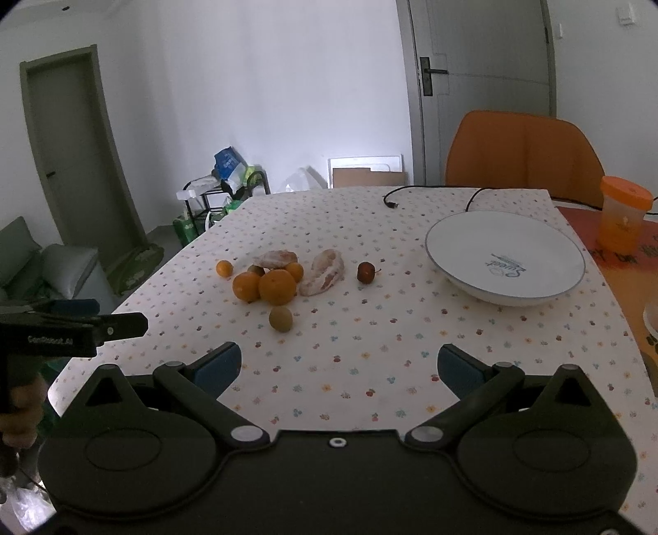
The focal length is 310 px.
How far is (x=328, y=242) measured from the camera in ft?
1.53

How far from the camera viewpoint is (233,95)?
1.72m

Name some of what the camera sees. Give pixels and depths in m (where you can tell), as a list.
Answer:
- small orange (224, 268): 0.416 m
- green-brown round fruit (281, 319): 0.309 m
- white bowl (506, 257): 0.361 m
- orange lidded cup (623, 214)
- dark red fruit (365, 272): 0.357 m

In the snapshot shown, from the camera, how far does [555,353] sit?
0.759 ft

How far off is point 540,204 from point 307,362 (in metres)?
0.52

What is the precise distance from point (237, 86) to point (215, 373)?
2.12 meters

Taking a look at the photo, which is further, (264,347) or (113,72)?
(113,72)

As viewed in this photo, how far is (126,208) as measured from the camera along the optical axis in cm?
222.5

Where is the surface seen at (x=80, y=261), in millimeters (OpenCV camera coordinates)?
(-1365, -61, 1188)

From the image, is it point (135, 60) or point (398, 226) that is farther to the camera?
point (135, 60)

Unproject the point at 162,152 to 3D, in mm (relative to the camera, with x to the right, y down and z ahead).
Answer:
(-1462, -1000, 2087)

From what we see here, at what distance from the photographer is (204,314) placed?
358 mm

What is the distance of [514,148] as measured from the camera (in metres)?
0.67

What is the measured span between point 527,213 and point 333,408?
47.0cm

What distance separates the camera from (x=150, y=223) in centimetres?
248.5

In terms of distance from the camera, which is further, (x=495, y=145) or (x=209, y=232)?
(x=495, y=145)

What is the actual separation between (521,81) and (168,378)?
188.6cm

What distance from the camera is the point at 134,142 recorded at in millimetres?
2068
